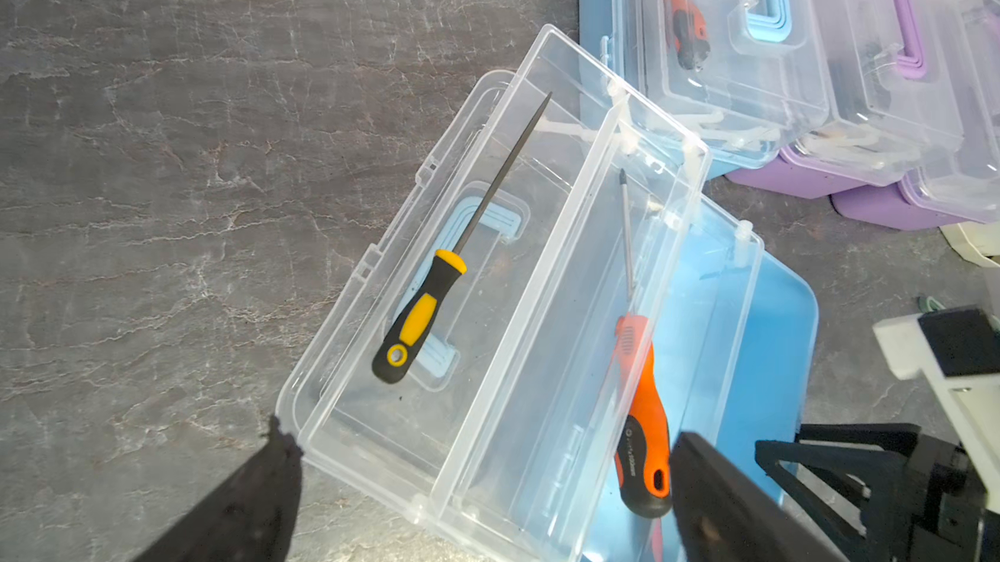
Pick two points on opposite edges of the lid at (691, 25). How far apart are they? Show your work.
True size ≈ 15.4 cm
Edge pixels: (614, 28), (813, 21)
Size in the image = √((813 - 614)² + (28 - 21)²) = 199 px
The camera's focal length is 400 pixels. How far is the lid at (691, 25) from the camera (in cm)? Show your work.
Distance from the camera = focal length · true size / size in the image = 400 · 15.4 / 199 = 31.0 cm
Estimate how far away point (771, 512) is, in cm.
6.9
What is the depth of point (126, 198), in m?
0.26
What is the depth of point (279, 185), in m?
0.29
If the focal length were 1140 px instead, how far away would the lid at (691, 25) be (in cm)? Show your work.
Distance from the camera = focal length · true size / size in the image = 1140 · 15.4 / 199 = 88.2 cm
